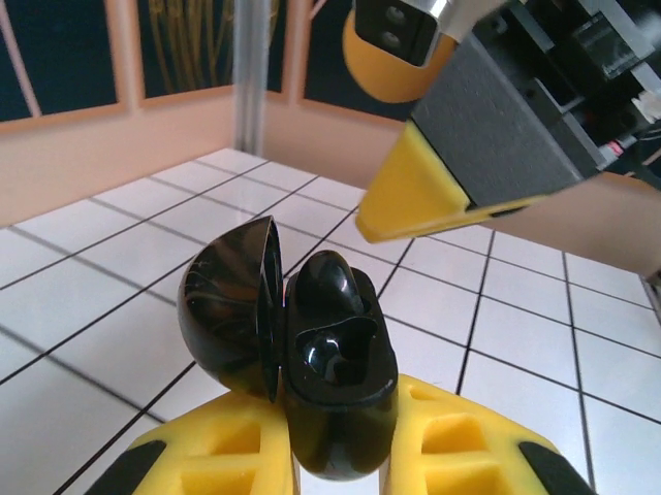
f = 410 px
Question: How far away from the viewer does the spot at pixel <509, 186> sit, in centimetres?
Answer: 13 centimetres.

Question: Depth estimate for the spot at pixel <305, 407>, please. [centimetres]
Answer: 6 centimetres.

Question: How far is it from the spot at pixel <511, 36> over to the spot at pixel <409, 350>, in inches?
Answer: 11 inches.

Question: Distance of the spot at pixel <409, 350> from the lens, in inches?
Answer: 15 inches.

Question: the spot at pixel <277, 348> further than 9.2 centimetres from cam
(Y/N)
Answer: N.

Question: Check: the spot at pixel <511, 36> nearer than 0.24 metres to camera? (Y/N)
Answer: Y.

